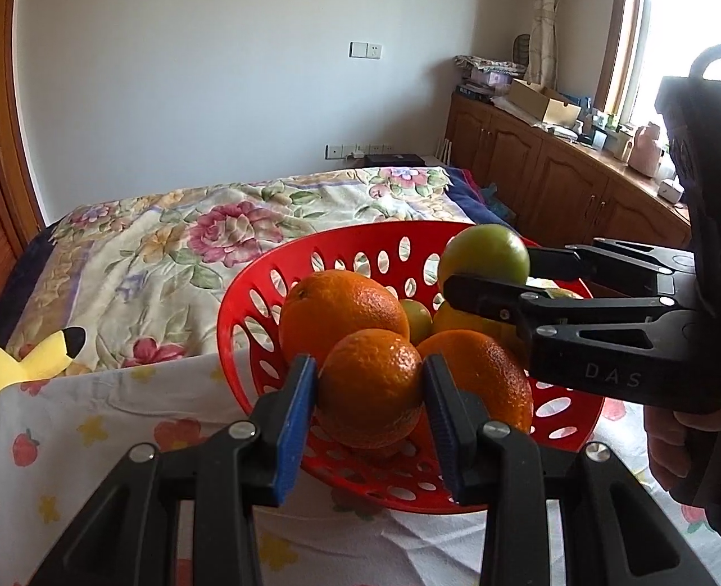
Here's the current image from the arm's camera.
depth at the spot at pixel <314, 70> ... 149 cm
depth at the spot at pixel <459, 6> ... 139 cm
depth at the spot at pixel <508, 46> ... 162 cm
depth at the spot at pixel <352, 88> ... 162 cm
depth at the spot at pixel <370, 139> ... 186 cm
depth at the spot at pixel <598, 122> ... 121 cm
